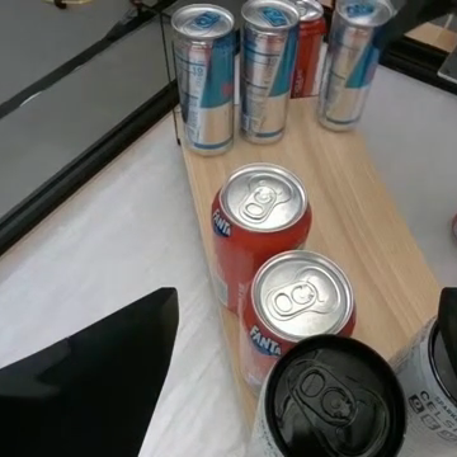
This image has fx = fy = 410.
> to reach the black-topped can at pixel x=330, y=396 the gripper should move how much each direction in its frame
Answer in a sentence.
It needs 0.014 m right, 0.057 m down and 0.030 m forward.
